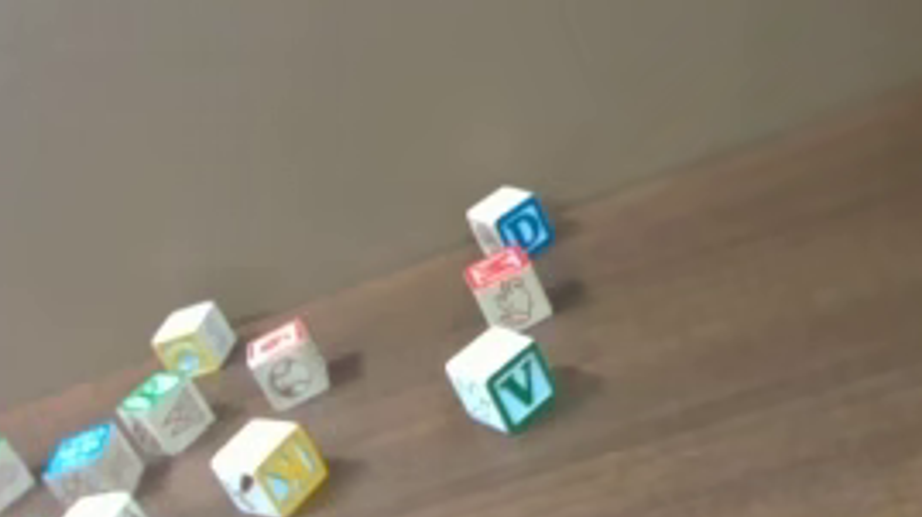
the cube near [272, 467] width, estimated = 4.2 cm
